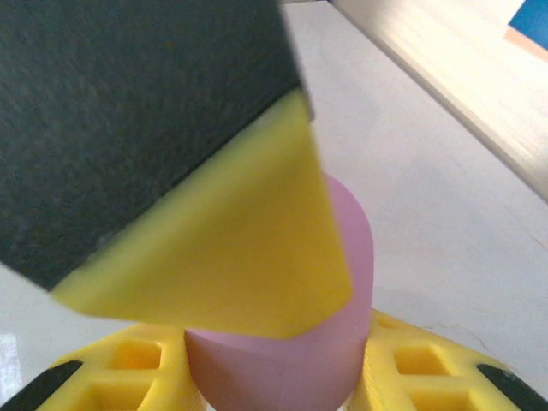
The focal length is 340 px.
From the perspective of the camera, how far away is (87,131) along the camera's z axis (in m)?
0.03

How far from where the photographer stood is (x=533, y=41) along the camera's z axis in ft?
1.43

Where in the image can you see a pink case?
[291,364]

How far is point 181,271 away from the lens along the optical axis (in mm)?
45

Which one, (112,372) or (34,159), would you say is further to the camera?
(112,372)

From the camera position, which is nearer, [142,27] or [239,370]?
[142,27]

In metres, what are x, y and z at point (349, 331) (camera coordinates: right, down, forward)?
(0.016, 0.026, 0.068)

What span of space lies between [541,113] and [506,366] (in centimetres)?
34.1

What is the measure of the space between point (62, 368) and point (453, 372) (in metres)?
0.07

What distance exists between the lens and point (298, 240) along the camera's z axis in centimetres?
5.0

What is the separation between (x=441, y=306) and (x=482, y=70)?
377 mm

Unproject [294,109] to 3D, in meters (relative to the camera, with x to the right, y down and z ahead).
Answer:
(0.003, -0.011, 0.040)

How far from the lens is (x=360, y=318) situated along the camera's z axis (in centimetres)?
6.9

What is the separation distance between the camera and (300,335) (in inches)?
2.63

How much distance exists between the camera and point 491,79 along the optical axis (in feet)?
1.62

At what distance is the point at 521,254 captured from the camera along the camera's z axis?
392mm

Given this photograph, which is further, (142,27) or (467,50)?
(467,50)

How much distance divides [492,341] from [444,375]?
0.34 m
